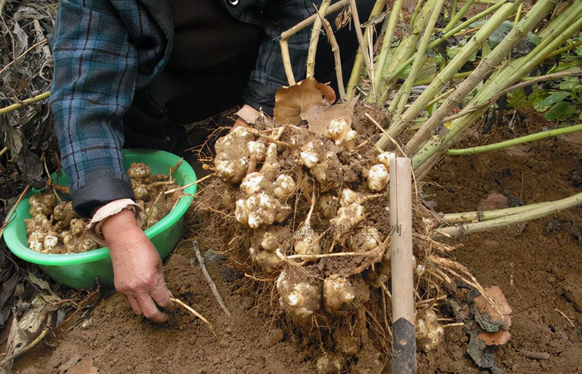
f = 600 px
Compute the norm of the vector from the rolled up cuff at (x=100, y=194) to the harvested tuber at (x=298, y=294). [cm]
Roughly 36.9 centimetres.
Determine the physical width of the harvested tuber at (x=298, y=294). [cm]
That'd be about 6.7 centimetres.
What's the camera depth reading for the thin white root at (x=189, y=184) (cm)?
Roughly 92.5 centimetres from the viewpoint.
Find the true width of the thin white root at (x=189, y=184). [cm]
0.6 centimetres, roughly.
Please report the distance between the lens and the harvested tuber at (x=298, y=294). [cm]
79.3 centimetres or so.
